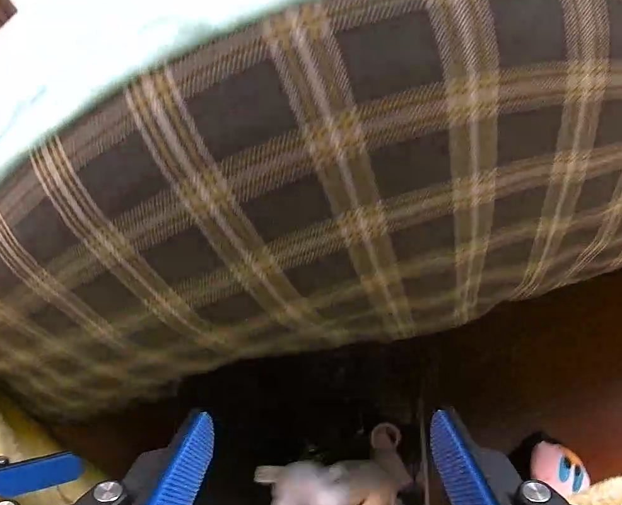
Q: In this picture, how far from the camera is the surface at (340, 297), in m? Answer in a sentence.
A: The distance between the lens and the surface at (340, 297) is 0.161 m.
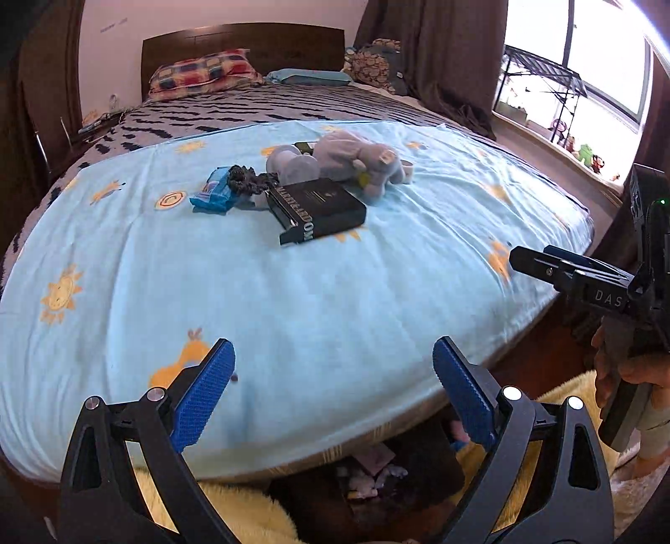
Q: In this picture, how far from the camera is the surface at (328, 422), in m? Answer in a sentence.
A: The distance between the lens and the surface at (328, 422) is 0.136 m.
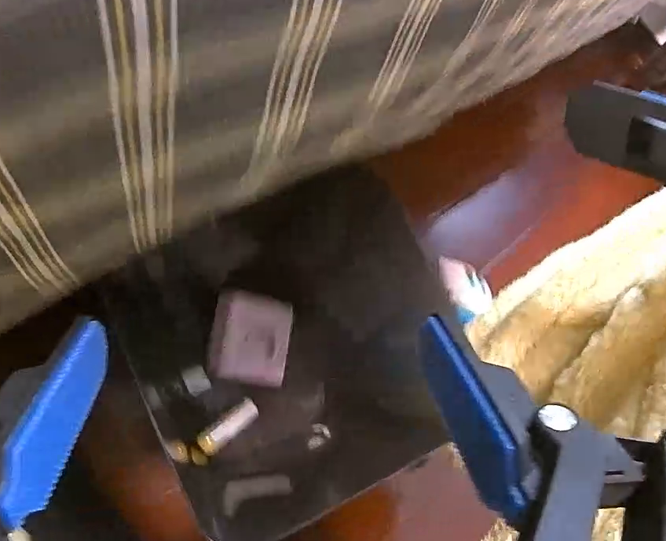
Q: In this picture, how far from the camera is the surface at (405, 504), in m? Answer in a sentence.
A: The distance between the lens and the surface at (405, 504) is 0.497 m.
